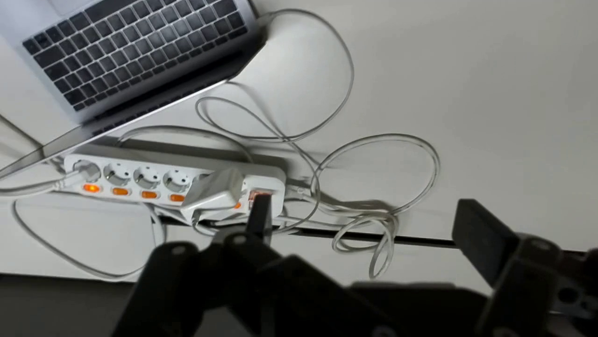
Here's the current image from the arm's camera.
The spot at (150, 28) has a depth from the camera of 43 cm.
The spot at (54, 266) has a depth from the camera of 66 cm.
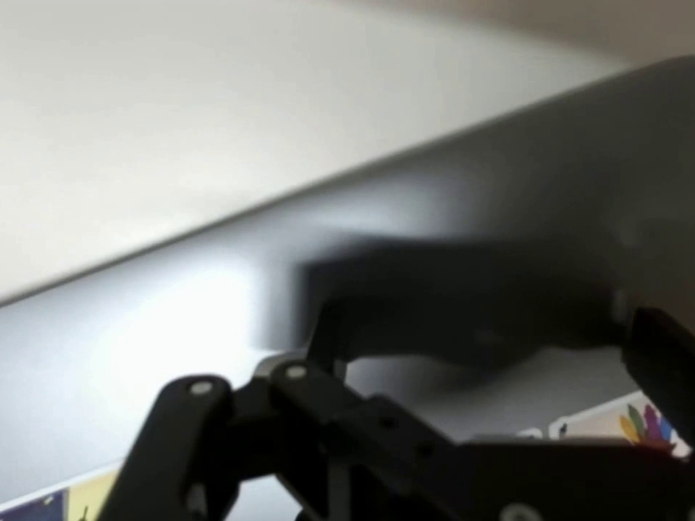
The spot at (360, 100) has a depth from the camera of 16 cm.
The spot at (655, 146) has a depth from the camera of 15 cm.
